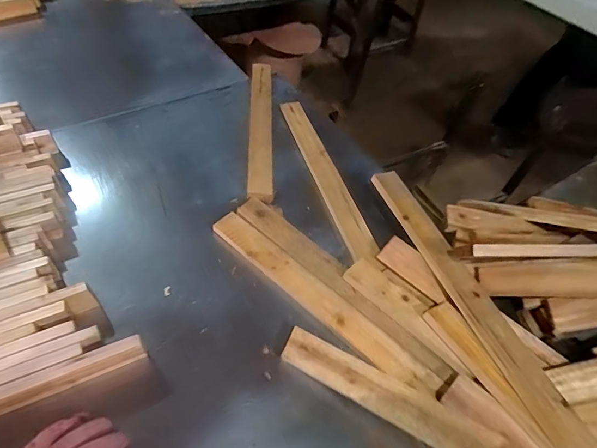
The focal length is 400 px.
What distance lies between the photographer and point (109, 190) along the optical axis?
82.9 cm

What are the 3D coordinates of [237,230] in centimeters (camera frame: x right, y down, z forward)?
(-11.1, 1.2, 72.3)

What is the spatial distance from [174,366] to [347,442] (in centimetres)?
26.1

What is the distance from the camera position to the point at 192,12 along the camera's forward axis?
1.384 metres

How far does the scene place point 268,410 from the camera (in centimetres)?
54.5

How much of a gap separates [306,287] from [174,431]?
28.1 centimetres

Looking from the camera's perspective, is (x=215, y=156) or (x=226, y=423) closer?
(x=226, y=423)

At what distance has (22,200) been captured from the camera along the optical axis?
2.254 ft

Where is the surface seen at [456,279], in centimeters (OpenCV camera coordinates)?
(24.7, 8.7, 63.3)

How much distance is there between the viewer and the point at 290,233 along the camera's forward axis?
736 millimetres

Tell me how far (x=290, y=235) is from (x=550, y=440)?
1.536 feet

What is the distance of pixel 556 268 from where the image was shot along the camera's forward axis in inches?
24.05

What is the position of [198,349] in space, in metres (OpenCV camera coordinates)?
(-0.150, 0.186, 0.593)

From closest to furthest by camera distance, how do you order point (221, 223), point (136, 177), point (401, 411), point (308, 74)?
point (401, 411) → point (221, 223) → point (136, 177) → point (308, 74)

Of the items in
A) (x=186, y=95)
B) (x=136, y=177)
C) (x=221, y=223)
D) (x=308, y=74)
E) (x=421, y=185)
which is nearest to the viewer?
(x=221, y=223)

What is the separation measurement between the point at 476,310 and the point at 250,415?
35.8cm

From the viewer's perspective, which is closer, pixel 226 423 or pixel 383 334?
pixel 226 423

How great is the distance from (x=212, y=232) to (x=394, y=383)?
394mm

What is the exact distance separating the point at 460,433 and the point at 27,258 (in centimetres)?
66.1

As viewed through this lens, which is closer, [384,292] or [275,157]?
[384,292]

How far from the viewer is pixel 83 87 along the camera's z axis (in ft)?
4.349

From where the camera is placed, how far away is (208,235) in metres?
0.732

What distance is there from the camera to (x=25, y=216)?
0.672 meters
